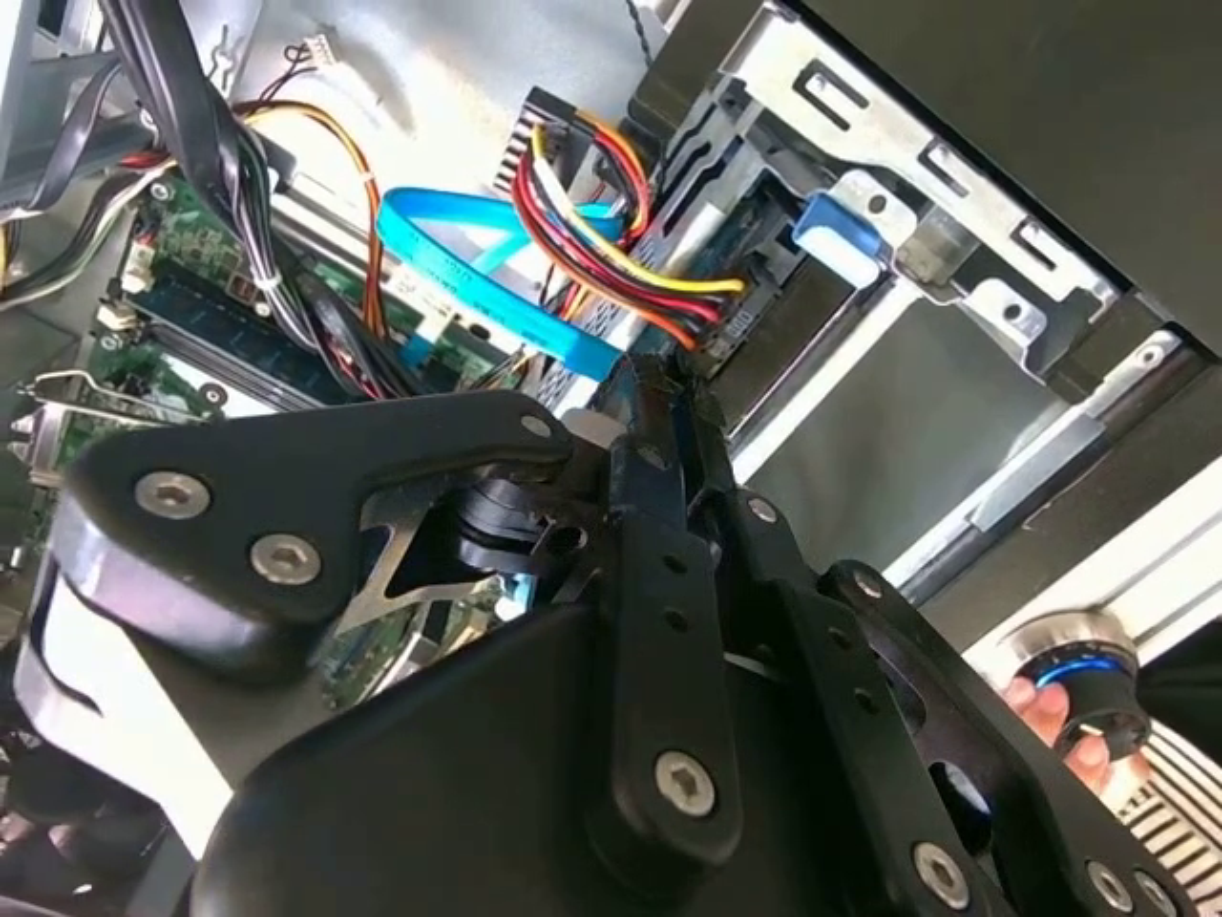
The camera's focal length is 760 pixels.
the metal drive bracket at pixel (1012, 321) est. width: 1 centimeter
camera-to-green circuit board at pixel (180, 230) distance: 28 centimeters
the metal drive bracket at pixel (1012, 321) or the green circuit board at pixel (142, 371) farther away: the green circuit board
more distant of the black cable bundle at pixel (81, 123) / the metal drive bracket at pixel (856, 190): the black cable bundle
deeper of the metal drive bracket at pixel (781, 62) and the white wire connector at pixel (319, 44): the white wire connector
